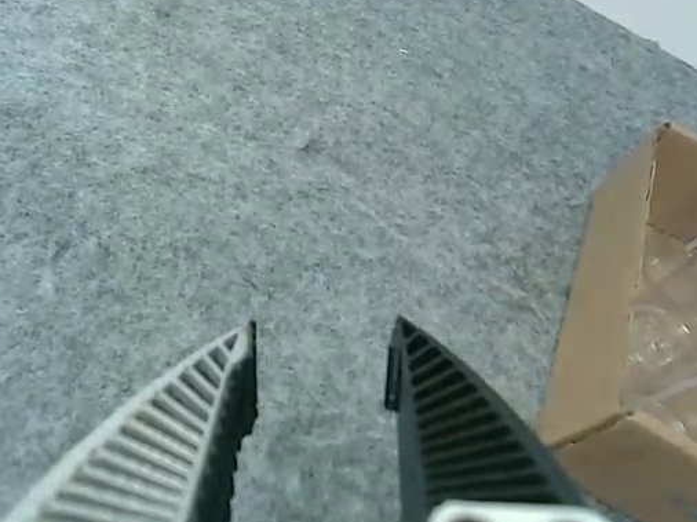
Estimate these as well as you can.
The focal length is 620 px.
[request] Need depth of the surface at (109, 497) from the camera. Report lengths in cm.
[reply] Around 8.2 cm.
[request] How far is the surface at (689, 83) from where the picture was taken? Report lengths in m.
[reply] Around 0.464 m.
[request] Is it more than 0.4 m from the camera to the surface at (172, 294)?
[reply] No.
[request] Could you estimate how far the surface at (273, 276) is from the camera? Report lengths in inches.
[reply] Around 10.7 in.
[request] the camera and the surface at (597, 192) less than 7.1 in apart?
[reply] No.
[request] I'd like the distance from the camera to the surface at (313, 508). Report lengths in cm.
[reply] Around 23.2 cm.
